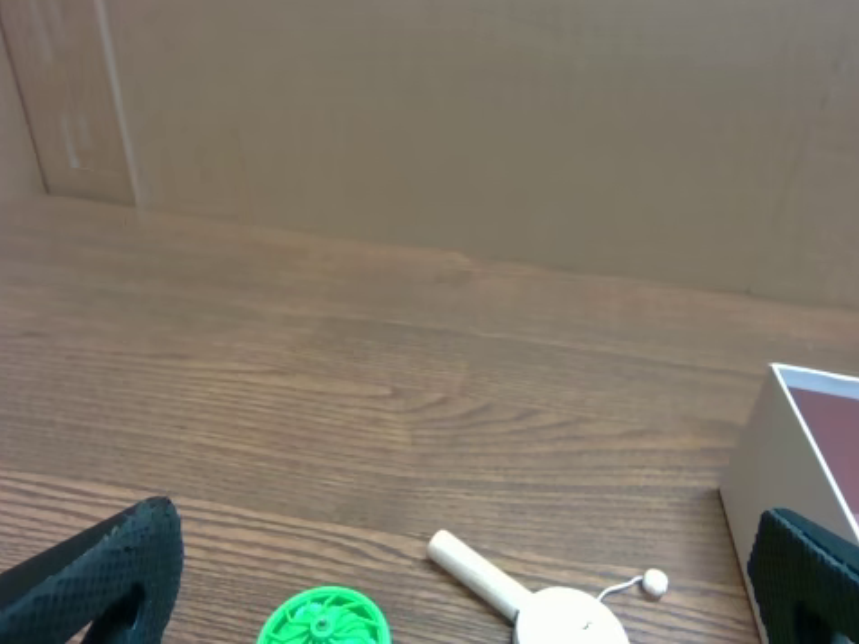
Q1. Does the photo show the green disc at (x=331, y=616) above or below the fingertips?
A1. Below.

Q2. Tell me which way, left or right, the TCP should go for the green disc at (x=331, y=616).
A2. Left.

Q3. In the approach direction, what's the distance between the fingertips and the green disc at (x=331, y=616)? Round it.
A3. Approx. 9 centimeters.

